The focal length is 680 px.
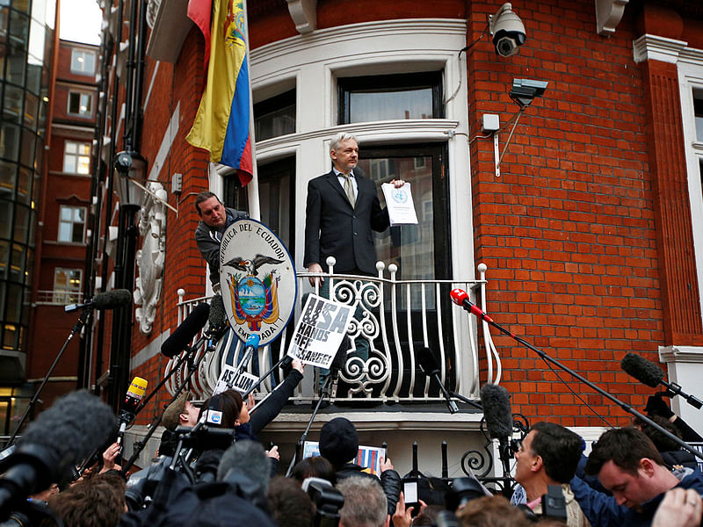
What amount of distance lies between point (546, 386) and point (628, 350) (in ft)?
3.09

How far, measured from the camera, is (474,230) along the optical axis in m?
6.20

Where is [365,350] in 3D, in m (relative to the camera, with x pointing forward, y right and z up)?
(5.55, 0.11, -0.71)

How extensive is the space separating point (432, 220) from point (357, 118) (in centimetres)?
140

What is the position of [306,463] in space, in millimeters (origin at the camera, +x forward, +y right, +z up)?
(3377, -226, -1000)

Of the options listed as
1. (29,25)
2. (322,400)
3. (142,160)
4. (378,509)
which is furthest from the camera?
(29,25)

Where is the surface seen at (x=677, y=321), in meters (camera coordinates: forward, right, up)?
(6.24, 3.02, -0.54)

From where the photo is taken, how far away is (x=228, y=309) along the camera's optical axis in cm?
547

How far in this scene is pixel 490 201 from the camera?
6109mm

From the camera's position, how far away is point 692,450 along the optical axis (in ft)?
12.3

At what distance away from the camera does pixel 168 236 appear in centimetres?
842

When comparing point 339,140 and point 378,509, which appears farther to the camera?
point 339,140

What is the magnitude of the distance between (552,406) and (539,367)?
1.12 feet

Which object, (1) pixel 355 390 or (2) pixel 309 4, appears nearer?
(1) pixel 355 390

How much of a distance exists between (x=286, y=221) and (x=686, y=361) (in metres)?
4.08

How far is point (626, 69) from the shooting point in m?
6.77

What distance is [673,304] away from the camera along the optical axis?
6.28 metres

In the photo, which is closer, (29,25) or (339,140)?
(339,140)

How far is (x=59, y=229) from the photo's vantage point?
34.7 metres

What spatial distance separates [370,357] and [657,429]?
7.96ft

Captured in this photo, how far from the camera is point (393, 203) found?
5.90 m

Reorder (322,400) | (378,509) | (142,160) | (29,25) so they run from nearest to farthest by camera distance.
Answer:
(378,509)
(322,400)
(142,160)
(29,25)

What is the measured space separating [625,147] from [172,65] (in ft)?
19.1
